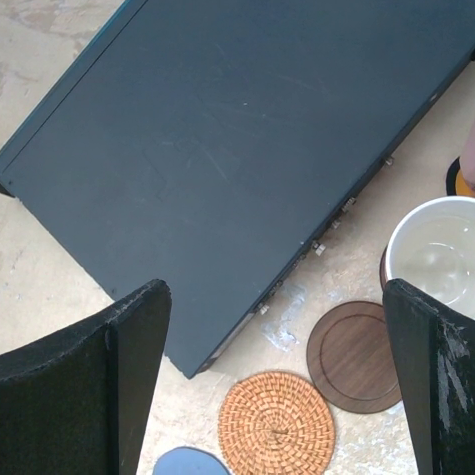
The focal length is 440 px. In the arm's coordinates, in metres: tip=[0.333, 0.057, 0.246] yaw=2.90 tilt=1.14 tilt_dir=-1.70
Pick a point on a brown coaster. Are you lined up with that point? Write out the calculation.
Brown coaster: pixel (348, 352)
Where the gripper would land if lowered straight down: (340, 319)
Error right in the picture ≈ 0.005 m
Error up in the picture ≈ -0.026 m
Picture right, in the arm's axes = (cos(yaw), sin(yaw)) = (cos(2.90), sin(2.90)) = (-0.971, 0.239)
Picture up, in the arm's axes = (-sin(yaw), cos(yaw)) = (-0.239, -0.971)
Move = error right × picture right + error up × picture up = 0.005 × (-0.971, 0.239) + (-0.026) × (-0.239, -0.971) = (0.001, 0.026) m
Goal = tip + move = (0.333, 0.057) + (0.001, 0.026) = (0.334, 0.083) m
Length of the move = √(0.001² + 0.026²) = 0.026 m
Lined up (within 0.02 m)? 0.026 ≥ 0.02, so no
